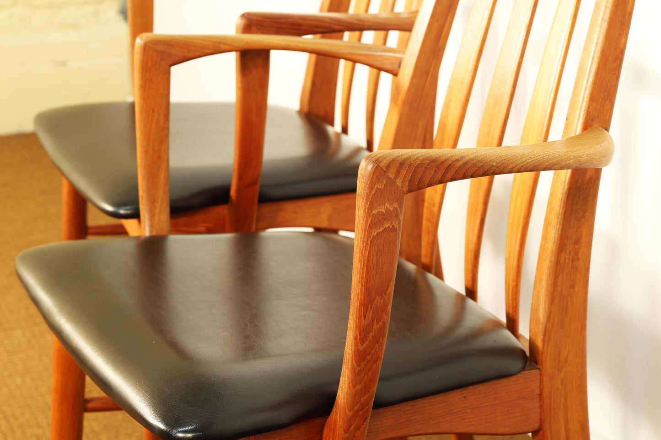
Operator: Looking at this photo, what's the depth of the chair front leg located at (66, 396)? Give it in cm. Number only.
Robot: 128.8
Operator: For this image, is the camera closer to the spot at (459, 339) or not, when compared with the spot at (62, 124)? (Y/N)
Robot: Y
Operator: Looking at this photo, what's the depth of the black vinyl seat cushion located at (246, 327)? Give it in cm. Number only.
Robot: 97.8
Operator: Depth reading at the spot at (267, 287)? Give it in cm. Number only.
Robot: 105.4
Operator: Depth reading at the spot at (600, 97)? Give it in cm. Number only.
Robot: 99.5
